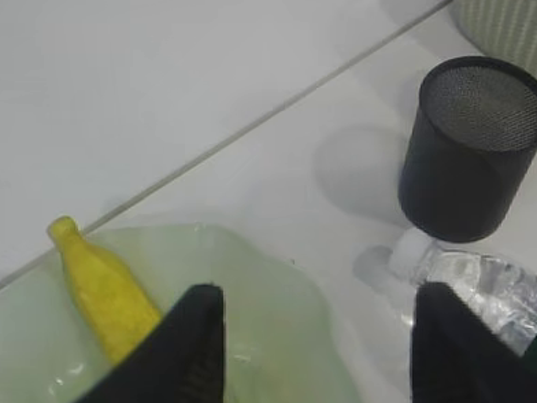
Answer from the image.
In photo terms, if a rope tied to the yellow banana is pulled leftwards, does the yellow banana move toward the centre or away from the centre?

Away from the centre.

If the image centre were the origin and the x-axis pointed left, would the pale green plate located at (3, 355)'s x value be negative or positive?

Positive.

If this photo were rotated 90 degrees counterclockwise, would the pale green plate located at (3, 355) end up nearer the top or bottom?

Bottom.

Would a small pan to the right move the yellow banana closer to the edge of the picture?

Yes.

